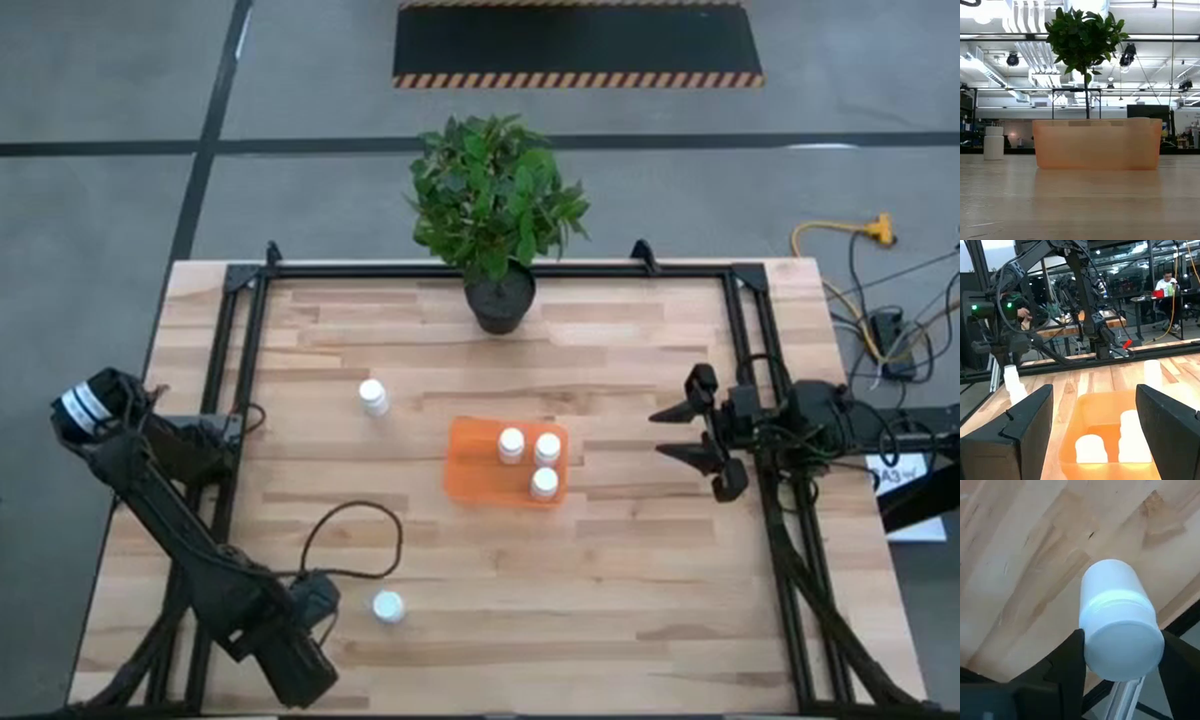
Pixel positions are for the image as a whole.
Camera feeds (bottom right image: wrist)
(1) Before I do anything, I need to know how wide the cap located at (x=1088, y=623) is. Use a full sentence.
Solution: Edge to edge, the cap located at (x=1088, y=623) spans 33 millimeters.
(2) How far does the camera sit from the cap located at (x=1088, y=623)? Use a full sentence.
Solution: As far as I can tell, the cap located at (x=1088, y=623) is 97 millimeters from the camera.
